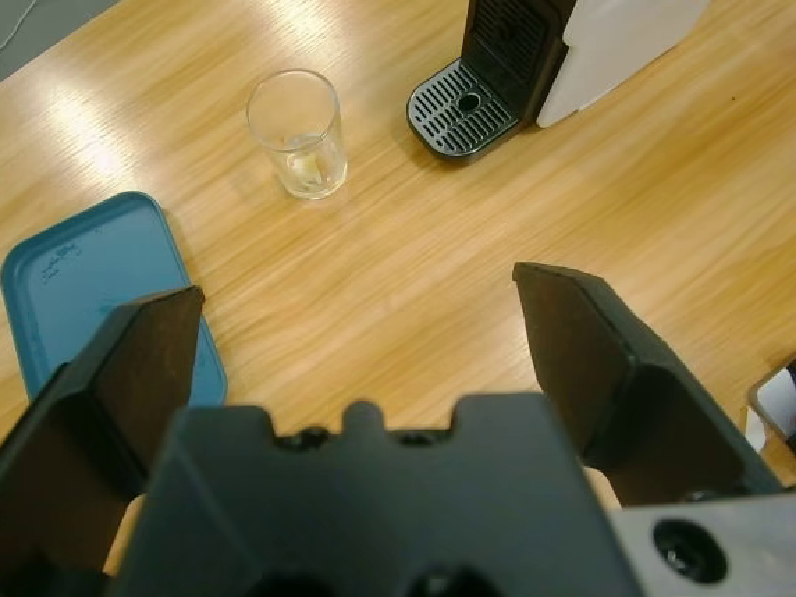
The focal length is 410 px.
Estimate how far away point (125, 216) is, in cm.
40.1
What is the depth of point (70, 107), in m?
0.44
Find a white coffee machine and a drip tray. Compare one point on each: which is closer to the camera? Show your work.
White coffee machine: at (562, 28), depth ≈ 26.5 cm
Drip tray: at (454, 112), depth ≈ 36.6 cm
Depths: 26.5 < 36.6
Closer to the camera: white coffee machine
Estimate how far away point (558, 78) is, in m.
0.31
